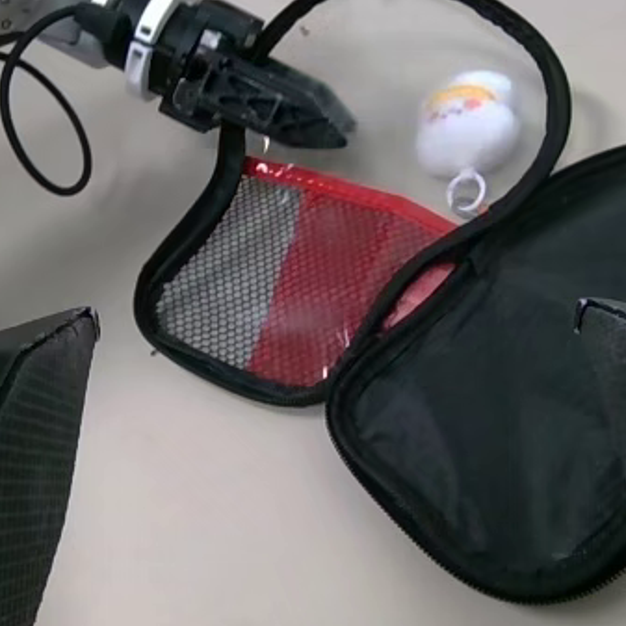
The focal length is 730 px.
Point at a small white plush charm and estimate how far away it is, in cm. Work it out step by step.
Position in the image: (469, 129)
Edges: (441, 176), (499, 75)
Size in pixels = √((499 - 441)² + (176 - 75)²) = 116 px
True size ≈ 6.6 cm
Distance from the camera = focal length × true size / size in pixels = 730 × 6.6 / 116 = 41.5 cm
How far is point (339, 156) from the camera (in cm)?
43.2
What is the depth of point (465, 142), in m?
0.39
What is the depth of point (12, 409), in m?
0.07
